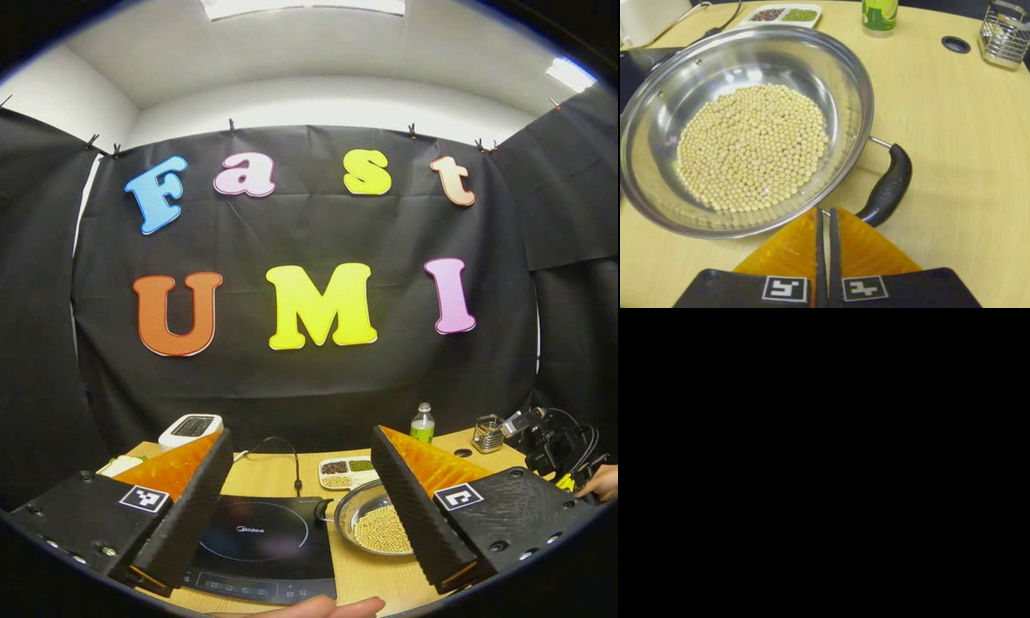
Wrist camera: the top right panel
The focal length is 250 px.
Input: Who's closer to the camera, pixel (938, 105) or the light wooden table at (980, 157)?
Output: The light wooden table at (980, 157)
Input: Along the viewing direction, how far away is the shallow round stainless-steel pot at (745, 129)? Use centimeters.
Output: Approx. 26cm
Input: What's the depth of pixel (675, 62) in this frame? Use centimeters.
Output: Approx. 25cm
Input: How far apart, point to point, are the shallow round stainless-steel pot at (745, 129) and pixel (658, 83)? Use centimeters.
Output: Approx. 14cm
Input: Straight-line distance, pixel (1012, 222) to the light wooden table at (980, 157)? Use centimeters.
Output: Approx. 9cm
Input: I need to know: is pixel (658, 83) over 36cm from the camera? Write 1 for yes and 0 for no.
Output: 0
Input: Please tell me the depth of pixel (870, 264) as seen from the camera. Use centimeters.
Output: Approx. 9cm
